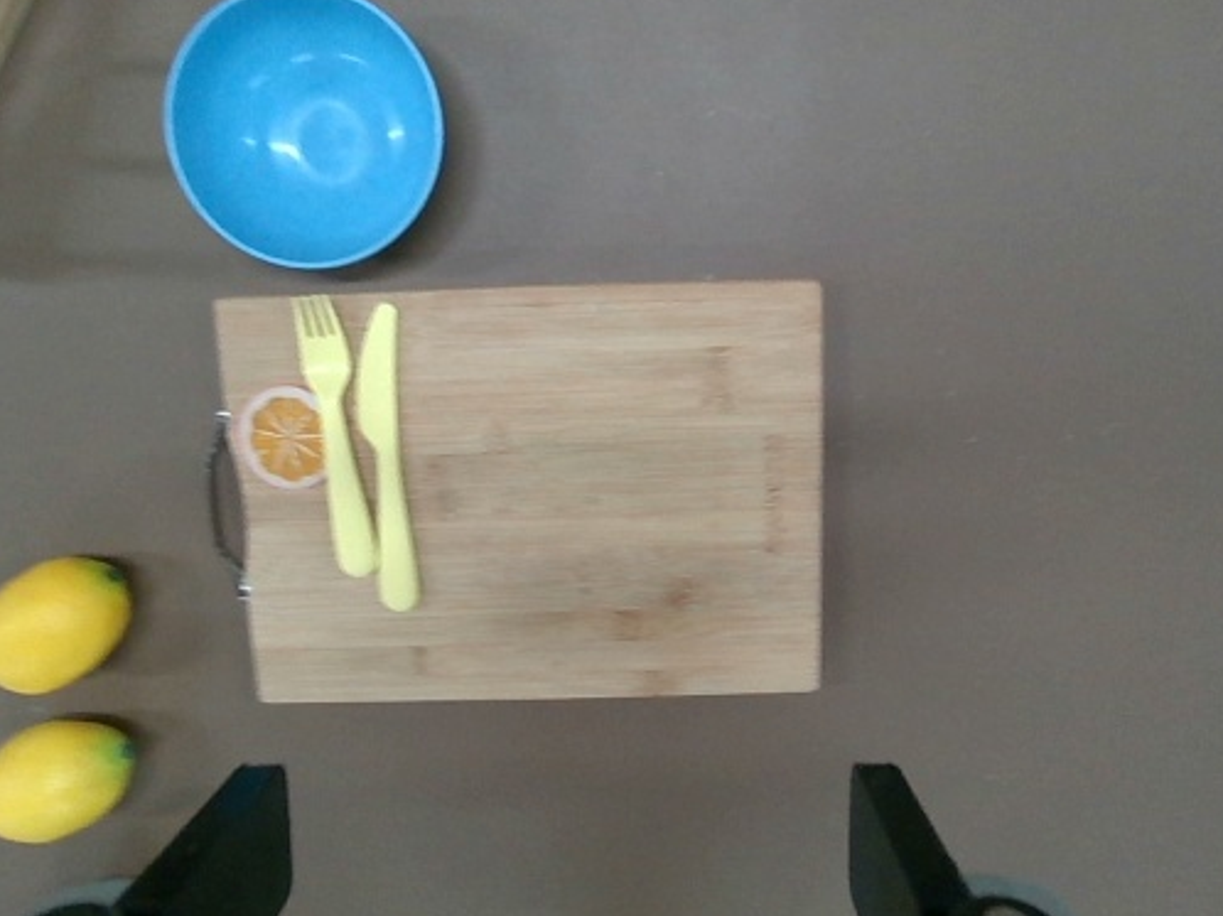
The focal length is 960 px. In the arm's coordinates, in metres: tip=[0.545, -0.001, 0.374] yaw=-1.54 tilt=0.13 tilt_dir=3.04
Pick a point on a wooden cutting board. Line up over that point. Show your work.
Wooden cutting board: at (610, 438)
Spot straight below the gripper: (624, 393)
Error right in the image ≈ -0.008 m
Error up in the image ≈ -0.025 m
Image right, in the arm's axes = (cos(yaw), sin(yaw)) = (cos(-1.54), sin(-1.54)) = (0.031, -1.000)
Image up, in the arm's axes = (-sin(yaw), cos(yaw)) = (1.000, 0.031)
Move = error right × image right + error up × image up = -0.008 × (0.031, -1.000) + (-0.025) × (1.000, 0.031) = (-0.025, 0.007) m
Goal = tip + move = (0.545, -0.001) + (-0.025, 0.007) = (0.520, 0.006) m
Distance to move = √((-0.025)² + 0.007²) = 0.026 m
Lined up before moving (within 0.02 m)? 0.026 ≥ 0.02, so no
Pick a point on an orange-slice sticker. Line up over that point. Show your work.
Orange-slice sticker: at (276, 428)
Spot straight below the gripper: (624, 393)
Error right in the image ≈ -0.192 m
Error up in the image ≈ -0.016 m
Image right, in the arm's axes = (cos(yaw), sin(yaw)) = (cos(-1.54), sin(-1.54)) = (0.031, -1.000)
Image up, in the arm's axes = (-sin(yaw), cos(yaw)) = (1.000, 0.031)
Move = error right × image right + error up × image up = -0.192 × (0.031, -1.000) + (-0.016) × (1.000, 0.031) = (-0.022, 0.192) m
Goal = tip + move = (0.545, -0.001) + (-0.022, 0.192) = (0.523, 0.191) m
Distance to move = √((-0.022)² + 0.192²) = 0.193 m
Lined up before moving (within 0.02 m)? 0.193 ≥ 0.02, so no
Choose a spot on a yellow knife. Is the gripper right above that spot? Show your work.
Yellow knife: at (381, 347)
Spot straight below the gripper: (624, 393)
Error right in the image ≈ -0.130 m
Error up in the image ≈ 0.027 m
Image right, in the arm's axes = (cos(yaw), sin(yaw)) = (cos(-1.54), sin(-1.54)) = (0.031, -1.000)
Image up, in the arm's axes = (-sin(yaw), cos(yaw)) = (1.000, 0.031)
Move = error right × image right + error up × image up = -0.130 × (0.031, -1.000) + 0.027 × (1.000, 0.031) = (0.023, 0.131) m
Goal = tip + move = (0.545, -0.001) + (0.023, 0.131) = (0.568, 0.130) m
Distance to move = √(0.023² + 0.131²) = 0.133 m
Lined up (within 0.02 m)? 0.133 ≥ 0.02, so no
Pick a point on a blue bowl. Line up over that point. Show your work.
Blue bowl: at (305, 114)
Spot straight below the gripper: (624, 393)
Error right in the image ≈ -0.162 m
Error up in the image ≈ 0.149 m
Image right, in the arm's axes = (cos(yaw), sin(yaw)) = (cos(-1.54), sin(-1.54)) = (0.031, -1.000)
Image up, in the arm's axes = (-sin(yaw), cos(yaw)) = (1.000, 0.031)
Move = error right × image right + error up × image up = -0.162 × (0.031, -1.000) + 0.149 × (1.000, 0.031) = (0.144, 0.167) m
Goal = tip + move = (0.545, -0.001) + (0.144, 0.167) = (0.689, 0.166) m
Distance to move = √(0.144² + 0.167²) = 0.221 m
Lined up before moving (within 0.02 m)? 0.221 ≥ 0.02, so no
